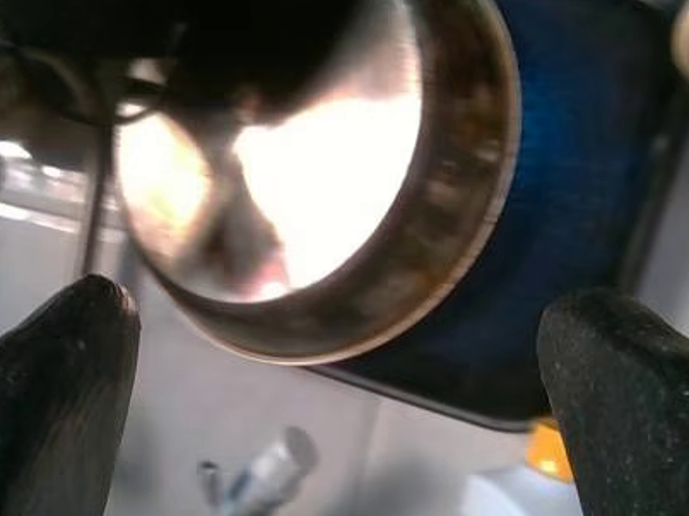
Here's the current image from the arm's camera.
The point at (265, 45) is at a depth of 0.383 metres.
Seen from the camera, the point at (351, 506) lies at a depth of 0.463 metres.
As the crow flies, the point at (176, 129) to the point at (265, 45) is 0.081 metres.
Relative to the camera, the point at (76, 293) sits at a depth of 0.087 metres.
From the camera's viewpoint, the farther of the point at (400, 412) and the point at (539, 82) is the point at (400, 412).
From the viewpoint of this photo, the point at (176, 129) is 0.421 metres away.
